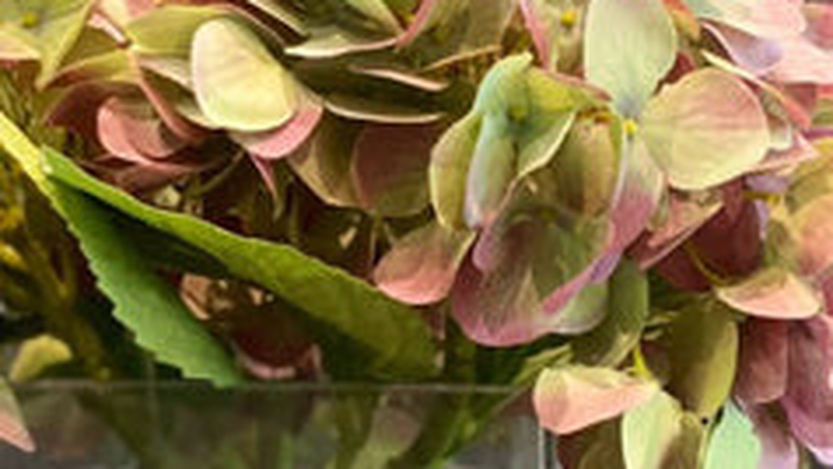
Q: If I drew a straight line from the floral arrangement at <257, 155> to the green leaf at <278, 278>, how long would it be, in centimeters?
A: ~3.4 cm
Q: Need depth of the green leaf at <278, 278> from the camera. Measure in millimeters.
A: ~802 mm
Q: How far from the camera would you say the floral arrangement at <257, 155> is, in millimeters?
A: ~781 mm
